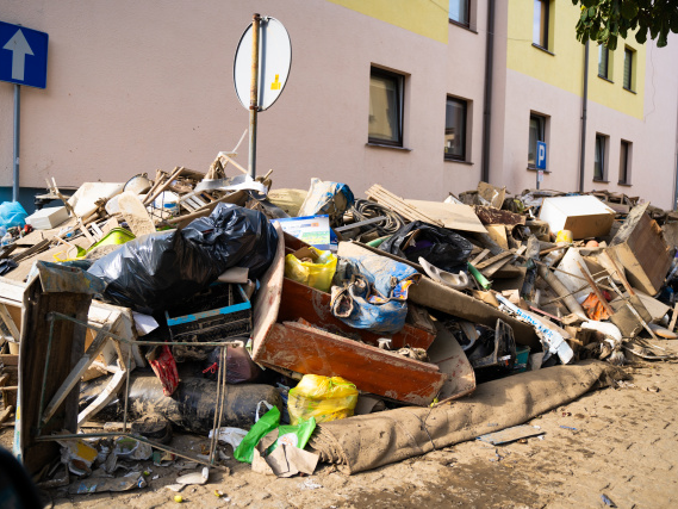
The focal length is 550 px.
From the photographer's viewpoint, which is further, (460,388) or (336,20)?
(336,20)

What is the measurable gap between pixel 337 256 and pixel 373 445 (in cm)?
176

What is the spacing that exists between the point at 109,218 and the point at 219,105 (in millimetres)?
3108

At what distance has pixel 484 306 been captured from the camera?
14.9ft

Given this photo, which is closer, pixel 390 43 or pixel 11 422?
pixel 11 422

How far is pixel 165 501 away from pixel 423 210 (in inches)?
167

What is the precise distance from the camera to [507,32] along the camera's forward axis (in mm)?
12339

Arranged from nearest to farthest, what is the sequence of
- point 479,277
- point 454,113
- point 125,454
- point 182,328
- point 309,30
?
point 125,454 → point 182,328 → point 479,277 → point 309,30 → point 454,113

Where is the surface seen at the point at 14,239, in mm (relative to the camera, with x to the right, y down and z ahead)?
(-3064, -147, 5261)

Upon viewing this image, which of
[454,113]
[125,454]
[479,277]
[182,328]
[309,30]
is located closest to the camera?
[125,454]

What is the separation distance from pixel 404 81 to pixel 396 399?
27.1 ft

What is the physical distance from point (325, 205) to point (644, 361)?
3.65 meters

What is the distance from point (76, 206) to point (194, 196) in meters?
1.37

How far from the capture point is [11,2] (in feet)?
19.0

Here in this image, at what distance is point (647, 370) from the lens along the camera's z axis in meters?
5.40

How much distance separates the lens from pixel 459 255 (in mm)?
5379

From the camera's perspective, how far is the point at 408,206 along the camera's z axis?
6.11 meters

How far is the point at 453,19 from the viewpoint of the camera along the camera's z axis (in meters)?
11.9

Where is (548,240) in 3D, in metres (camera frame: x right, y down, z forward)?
(3.01, -0.21, 7.92)

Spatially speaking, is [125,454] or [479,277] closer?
[125,454]

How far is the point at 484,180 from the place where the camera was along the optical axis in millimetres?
12663

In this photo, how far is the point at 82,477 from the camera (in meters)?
2.65

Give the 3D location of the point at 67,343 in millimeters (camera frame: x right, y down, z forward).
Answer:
(-1316, 433, 2693)
